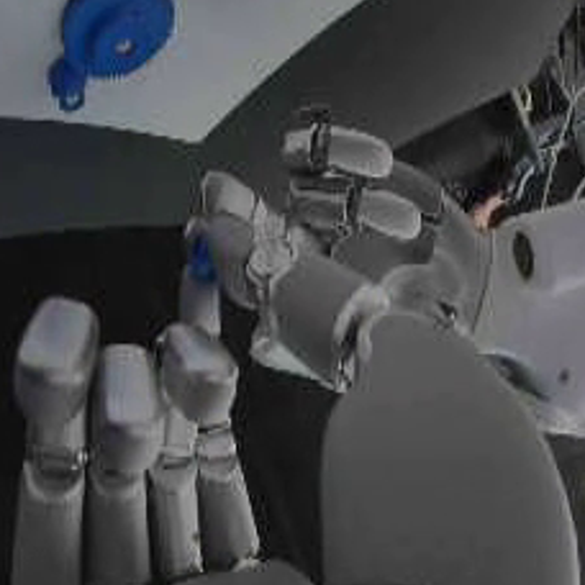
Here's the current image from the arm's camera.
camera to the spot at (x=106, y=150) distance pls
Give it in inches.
10.3 in
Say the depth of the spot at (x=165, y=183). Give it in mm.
379 mm
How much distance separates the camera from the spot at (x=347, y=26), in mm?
268 mm
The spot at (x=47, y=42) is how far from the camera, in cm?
14.1 cm
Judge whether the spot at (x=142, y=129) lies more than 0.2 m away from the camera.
yes
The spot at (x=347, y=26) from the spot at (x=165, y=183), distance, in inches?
9.2 in
